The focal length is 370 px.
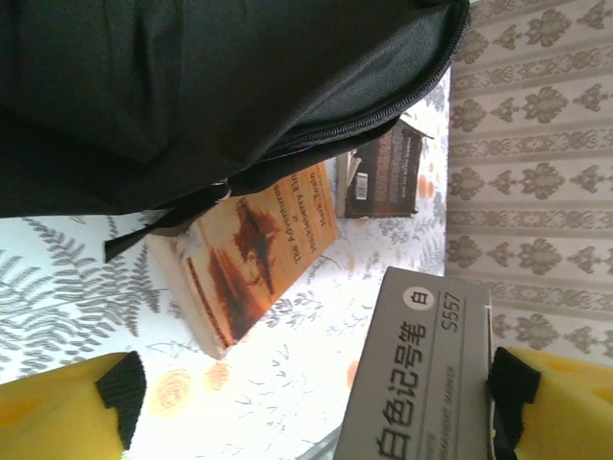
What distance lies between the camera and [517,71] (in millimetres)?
713

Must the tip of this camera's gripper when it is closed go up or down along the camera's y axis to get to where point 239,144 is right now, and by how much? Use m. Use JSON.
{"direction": "up", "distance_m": 0.069}

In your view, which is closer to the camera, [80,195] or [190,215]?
[80,195]

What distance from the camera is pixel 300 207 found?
1.078ft

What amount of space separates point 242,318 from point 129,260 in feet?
0.30

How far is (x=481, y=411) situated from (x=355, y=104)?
148 mm

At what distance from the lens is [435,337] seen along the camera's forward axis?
106 mm

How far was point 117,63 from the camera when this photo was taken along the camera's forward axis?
115 millimetres

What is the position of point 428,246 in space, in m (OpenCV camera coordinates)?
(0.211, 0.029, 0.663)

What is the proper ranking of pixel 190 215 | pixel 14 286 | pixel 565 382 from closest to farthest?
pixel 565 382 < pixel 14 286 < pixel 190 215

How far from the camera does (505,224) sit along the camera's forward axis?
0.72m

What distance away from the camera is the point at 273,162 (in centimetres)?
18.3

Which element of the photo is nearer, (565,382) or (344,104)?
(565,382)

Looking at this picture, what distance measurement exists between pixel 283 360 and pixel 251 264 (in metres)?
0.12

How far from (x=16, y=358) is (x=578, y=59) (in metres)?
0.86

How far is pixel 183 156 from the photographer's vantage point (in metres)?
0.14

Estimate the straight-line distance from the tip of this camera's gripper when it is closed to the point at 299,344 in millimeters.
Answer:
288

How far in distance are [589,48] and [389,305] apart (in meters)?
0.79

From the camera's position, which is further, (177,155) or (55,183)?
(177,155)

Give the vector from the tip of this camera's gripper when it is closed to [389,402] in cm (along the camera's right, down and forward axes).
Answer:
(1.8, 0.8, -0.2)

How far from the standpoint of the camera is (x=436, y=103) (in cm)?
67.0

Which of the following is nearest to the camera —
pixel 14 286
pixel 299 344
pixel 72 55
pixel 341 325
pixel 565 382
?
pixel 565 382

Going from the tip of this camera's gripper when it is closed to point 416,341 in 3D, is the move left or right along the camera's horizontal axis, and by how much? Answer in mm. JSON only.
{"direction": "right", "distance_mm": 28}

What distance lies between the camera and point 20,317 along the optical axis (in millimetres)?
185

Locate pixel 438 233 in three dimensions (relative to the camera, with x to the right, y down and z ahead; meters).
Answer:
(0.243, 0.005, 0.705)

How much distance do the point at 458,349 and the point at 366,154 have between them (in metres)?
0.35

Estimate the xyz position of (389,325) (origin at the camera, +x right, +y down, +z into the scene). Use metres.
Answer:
(0.024, 0.028, 0.110)
